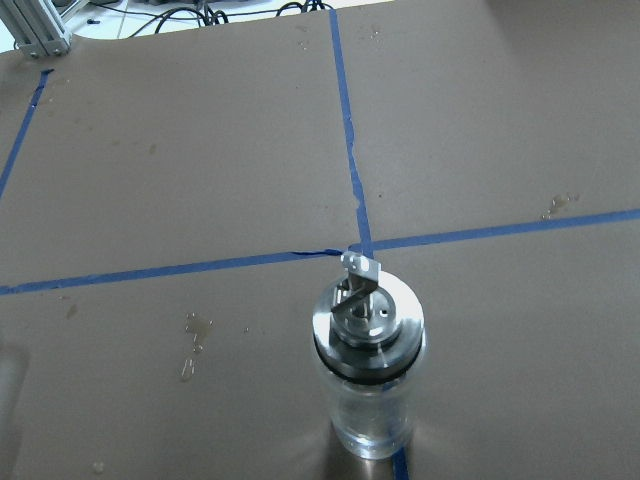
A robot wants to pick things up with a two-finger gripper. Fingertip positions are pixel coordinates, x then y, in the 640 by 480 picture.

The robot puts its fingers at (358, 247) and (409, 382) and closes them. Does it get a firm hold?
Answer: Yes

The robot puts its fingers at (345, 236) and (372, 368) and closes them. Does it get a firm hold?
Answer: Yes

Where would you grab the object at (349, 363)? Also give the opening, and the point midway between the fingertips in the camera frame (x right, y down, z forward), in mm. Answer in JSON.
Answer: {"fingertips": [[298, 354], [435, 294]], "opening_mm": 64, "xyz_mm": [20, 36, 196]}

